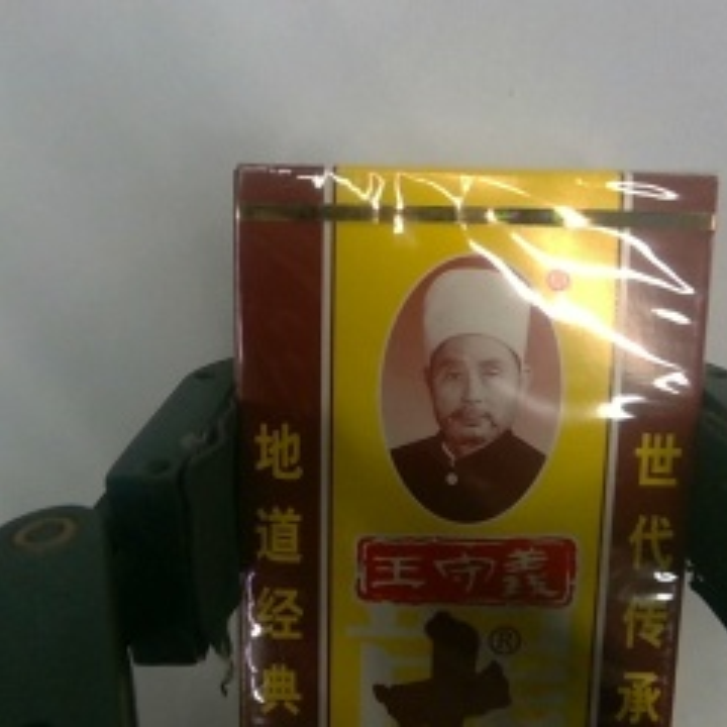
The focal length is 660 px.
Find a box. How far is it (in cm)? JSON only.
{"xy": [471, 304], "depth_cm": 7.2}
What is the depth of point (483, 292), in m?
0.072
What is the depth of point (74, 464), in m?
0.109
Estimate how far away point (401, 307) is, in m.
0.073
